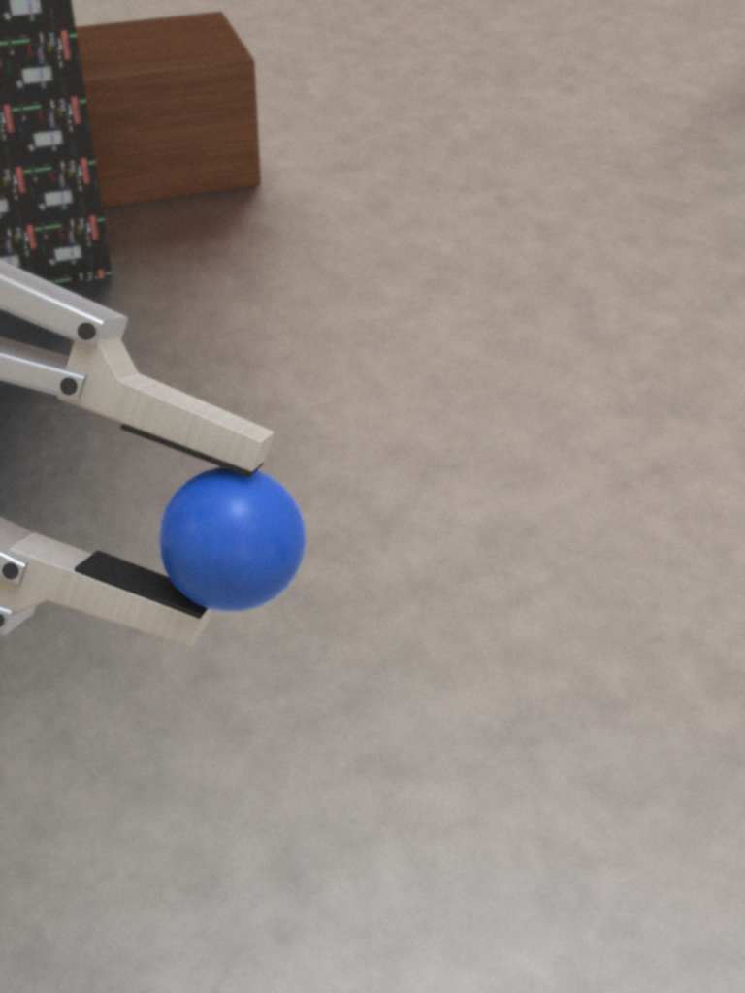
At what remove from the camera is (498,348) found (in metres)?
1.92

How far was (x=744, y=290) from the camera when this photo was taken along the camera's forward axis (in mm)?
2055

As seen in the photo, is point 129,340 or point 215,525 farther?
point 129,340

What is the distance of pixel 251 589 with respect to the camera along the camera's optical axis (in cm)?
32.0

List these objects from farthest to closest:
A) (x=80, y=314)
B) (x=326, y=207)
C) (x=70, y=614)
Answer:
(x=326, y=207)
(x=70, y=614)
(x=80, y=314)

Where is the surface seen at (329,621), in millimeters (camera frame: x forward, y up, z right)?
(1480, -150, -52)

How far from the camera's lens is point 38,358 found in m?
0.32

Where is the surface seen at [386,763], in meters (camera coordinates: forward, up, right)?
(1.324, -0.288, 0.015)

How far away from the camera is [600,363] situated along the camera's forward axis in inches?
74.46

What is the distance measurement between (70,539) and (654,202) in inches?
51.19

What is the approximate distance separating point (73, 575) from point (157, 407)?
5.2cm

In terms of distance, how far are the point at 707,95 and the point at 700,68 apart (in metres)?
0.15

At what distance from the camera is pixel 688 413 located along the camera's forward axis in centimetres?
179.8

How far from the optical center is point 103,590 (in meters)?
0.33

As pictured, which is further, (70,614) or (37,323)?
(70,614)

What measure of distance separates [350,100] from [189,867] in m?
1.84

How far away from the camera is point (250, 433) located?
1.056 ft
